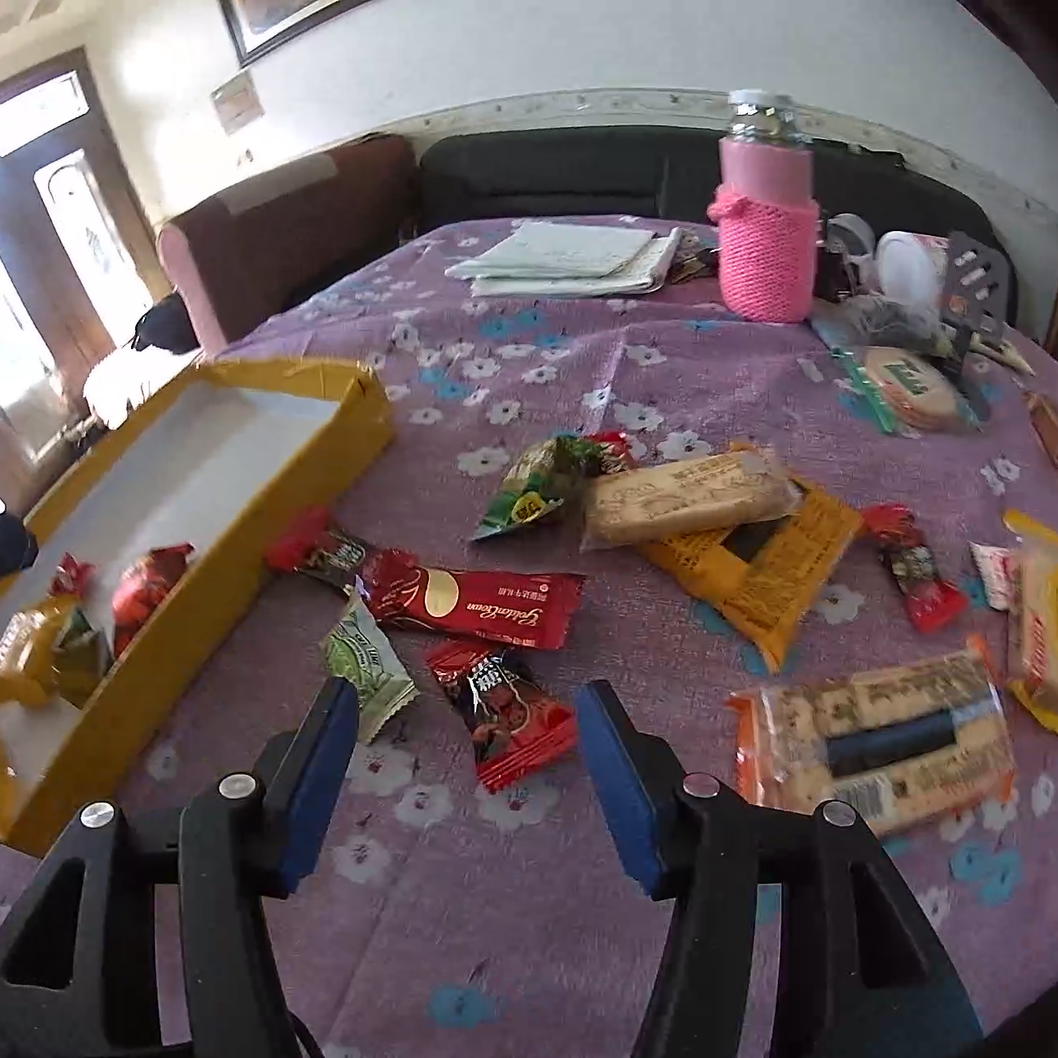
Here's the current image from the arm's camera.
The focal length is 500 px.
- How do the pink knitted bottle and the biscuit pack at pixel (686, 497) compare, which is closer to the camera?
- Of the pink knitted bottle and the biscuit pack at pixel (686, 497), the shallower in depth is the biscuit pack.
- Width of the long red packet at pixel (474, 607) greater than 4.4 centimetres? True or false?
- false
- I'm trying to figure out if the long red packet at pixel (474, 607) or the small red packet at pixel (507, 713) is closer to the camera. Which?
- Weighing the long red packet at pixel (474, 607) against the small red packet at pixel (507, 713) for camera distance, the nearer is the small red packet.
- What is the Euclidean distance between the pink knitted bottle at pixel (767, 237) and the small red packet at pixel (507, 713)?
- The small red packet at pixel (507, 713) lies at a distance from the pink knitted bottle of about 34.5 centimetres.
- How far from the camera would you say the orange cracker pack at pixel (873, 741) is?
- Judging by eye, the orange cracker pack at pixel (873, 741) is 11.1 centimetres from the camera.
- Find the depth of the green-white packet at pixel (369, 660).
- The green-white packet at pixel (369, 660) appears at a camera distance of 17.6 centimetres.
